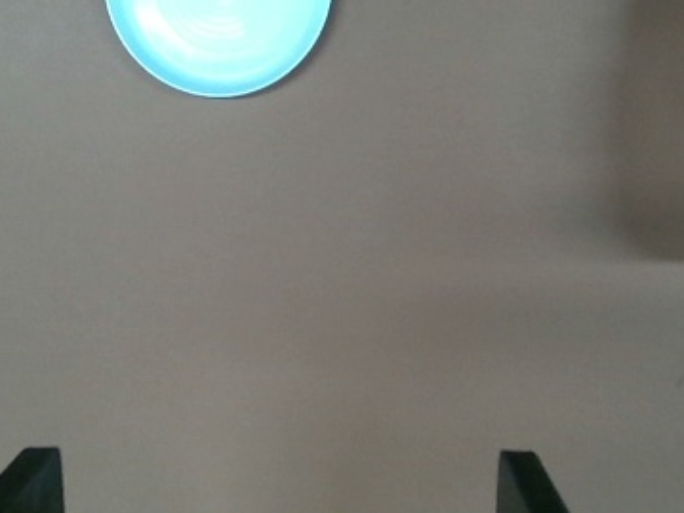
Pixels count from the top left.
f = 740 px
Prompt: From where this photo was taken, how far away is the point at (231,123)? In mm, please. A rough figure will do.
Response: 621 mm

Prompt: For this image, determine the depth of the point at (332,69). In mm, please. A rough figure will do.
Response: 611 mm

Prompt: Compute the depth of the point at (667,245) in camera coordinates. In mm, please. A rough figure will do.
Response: 643 mm

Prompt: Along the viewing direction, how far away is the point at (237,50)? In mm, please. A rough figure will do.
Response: 603 mm

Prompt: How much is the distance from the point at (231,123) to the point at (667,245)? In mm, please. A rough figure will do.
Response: 390 mm

